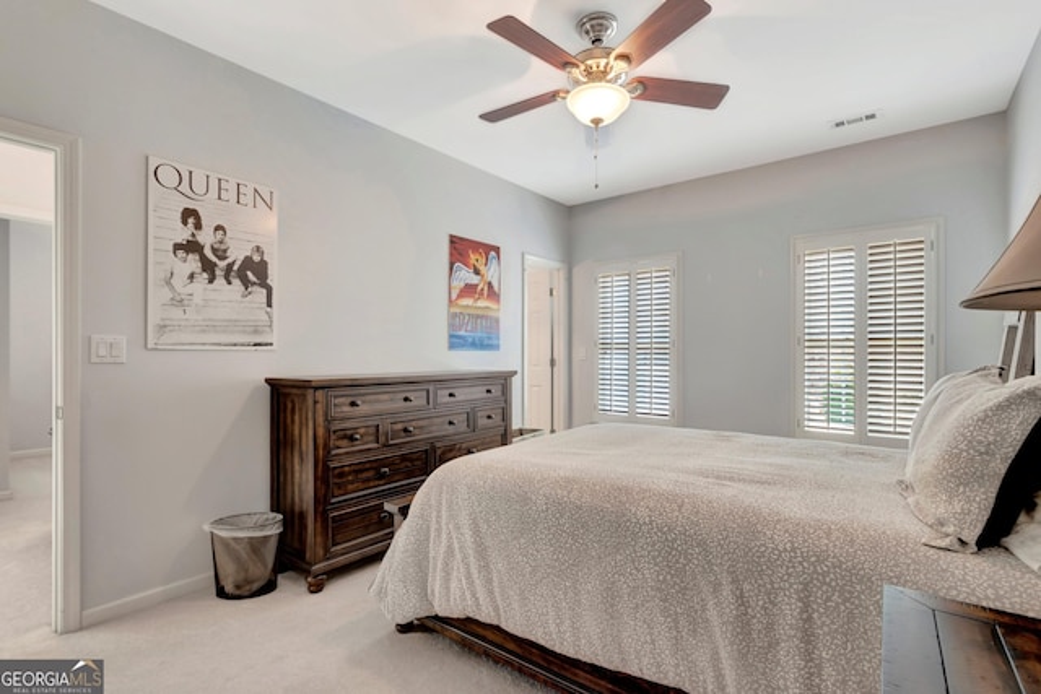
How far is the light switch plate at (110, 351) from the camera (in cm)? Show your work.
Endpoints: (89, 349), (126, 349)
Physical size ≈ 16.8 cm
Size in pixels = 126 - 89 = 37 px
Focal length ≈ 500 px
Depth = focal length × physical size / size in pixels = 500 × 16.8 / 37 = 227.0 cm
